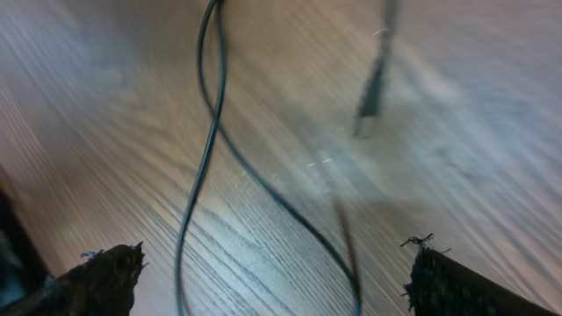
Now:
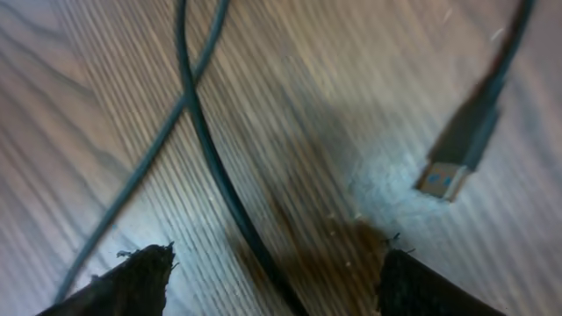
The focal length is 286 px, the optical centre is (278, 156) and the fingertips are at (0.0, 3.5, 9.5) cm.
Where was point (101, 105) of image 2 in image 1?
[173, 138]
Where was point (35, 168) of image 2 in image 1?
[148, 183]
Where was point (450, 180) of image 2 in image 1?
[366, 126]
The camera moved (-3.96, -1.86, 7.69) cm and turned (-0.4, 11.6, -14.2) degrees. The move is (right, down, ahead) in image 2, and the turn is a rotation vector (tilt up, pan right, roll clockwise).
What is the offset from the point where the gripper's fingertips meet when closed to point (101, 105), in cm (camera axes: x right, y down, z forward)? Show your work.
Same point in image 1: (173, 138)
Lens distortion: small, but the parallax is too slight for a reliable depth
Depth by eye: about 13.3 cm
Right of the camera = (x - centre x) * depth / focal length = (101 - 278) * 13.3 / 286 = -8.2 cm
Down from the camera = (y - centre y) * depth / focal length = (105 - 156) * 13.3 / 286 = -2.4 cm
From the fingertips = (right, down, depth) - fingertips = (-8.2, -2.4, 13.3) - (0.0, 3.5, 9.5) = (-8.2, -5.9, 3.8) cm
Between the fingers? no
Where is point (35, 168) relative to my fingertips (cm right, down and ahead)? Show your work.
Same point in image 1: (148, 183)
Lens distortion: small
Without the rotation = (148, 183) rotated by (0.4, -11.6, 14.2) degrees = (68, 140)
Shift in x = 68 - 35 = 33 px
Pixels from centre = 68 - 278 = -210 px
Depth = (focal length * move right - pixels from centre * move ahead) / shift = (286 * (-3.96) - (-210) * 7.69) / 33 = (-1132.56 - (-1614.9)) / 33 = 482.34 / 33 = 14.6 cm
Right of the camera: about -12.6 cm
Down from the camera: about 0.6 cm
From the fingertips = (right, down, depth) - fingertips = (-12.6, 0.6, 14.6) - (0.0, 3.5, 9.5) = (-12.6, -2.9, 5.1) cm
Between the fingers? no
